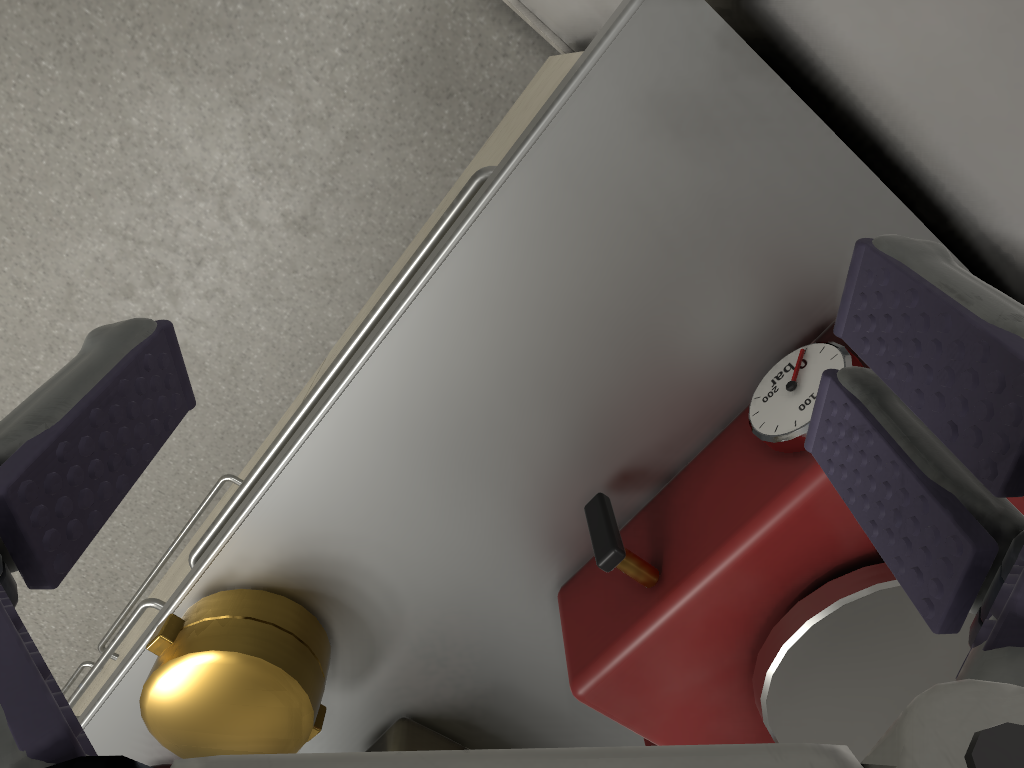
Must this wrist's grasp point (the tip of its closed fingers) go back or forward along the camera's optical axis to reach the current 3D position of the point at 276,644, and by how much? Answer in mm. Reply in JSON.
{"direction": "forward", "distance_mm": 288}

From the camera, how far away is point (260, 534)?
435mm

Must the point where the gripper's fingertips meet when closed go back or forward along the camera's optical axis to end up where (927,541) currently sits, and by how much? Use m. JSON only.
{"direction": "back", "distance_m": 0.030}

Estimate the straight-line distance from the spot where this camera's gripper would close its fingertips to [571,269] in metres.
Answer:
0.249

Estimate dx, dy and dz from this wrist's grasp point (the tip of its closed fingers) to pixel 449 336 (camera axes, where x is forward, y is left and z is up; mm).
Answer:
(254, 34, 21)

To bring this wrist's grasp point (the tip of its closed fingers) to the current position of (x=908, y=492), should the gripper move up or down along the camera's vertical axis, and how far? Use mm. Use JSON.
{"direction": "down", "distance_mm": 22}

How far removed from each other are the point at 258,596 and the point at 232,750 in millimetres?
93

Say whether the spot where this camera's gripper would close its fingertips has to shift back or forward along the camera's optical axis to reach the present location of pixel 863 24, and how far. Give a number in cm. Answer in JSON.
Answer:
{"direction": "forward", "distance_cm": 14.3}

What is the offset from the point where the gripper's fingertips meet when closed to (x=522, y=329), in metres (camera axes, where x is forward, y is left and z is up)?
(0.254, -0.007, 0.025)

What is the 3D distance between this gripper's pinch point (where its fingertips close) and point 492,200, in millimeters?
241

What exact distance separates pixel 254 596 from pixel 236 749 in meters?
0.092

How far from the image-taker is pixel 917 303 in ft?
0.336

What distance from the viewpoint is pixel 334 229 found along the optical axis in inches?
49.12

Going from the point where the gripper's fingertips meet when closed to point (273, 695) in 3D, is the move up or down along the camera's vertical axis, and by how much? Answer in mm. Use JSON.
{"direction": "down", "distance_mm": 191}

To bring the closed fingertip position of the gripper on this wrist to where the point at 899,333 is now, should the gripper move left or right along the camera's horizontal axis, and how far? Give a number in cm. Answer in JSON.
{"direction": "right", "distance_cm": 6.1}

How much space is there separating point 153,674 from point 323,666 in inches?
3.90

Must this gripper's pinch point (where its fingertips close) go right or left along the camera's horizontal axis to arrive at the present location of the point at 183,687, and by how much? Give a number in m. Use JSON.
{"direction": "left", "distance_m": 0.192}

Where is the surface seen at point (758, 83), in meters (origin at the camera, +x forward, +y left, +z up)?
(0.335, -0.120, 0.146)

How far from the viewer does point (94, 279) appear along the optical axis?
1.270 m

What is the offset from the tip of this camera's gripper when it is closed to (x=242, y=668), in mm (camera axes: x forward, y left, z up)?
(271, 156, -171)
